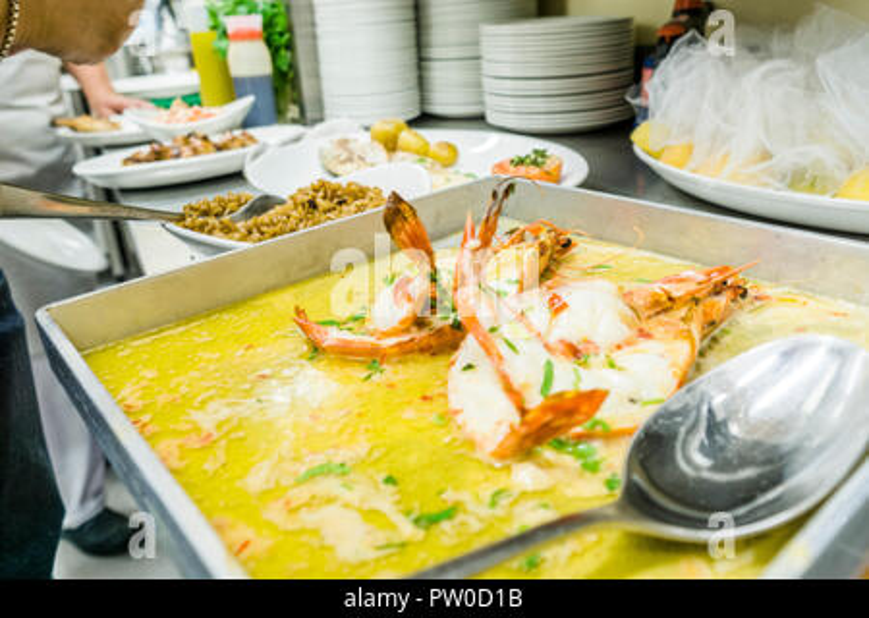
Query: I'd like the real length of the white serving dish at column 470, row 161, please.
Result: 0.43 meters or so.
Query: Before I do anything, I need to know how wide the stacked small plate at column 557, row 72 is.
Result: Looks like 0.21 meters.
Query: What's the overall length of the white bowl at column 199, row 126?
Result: Roughly 0.19 meters at its longest.
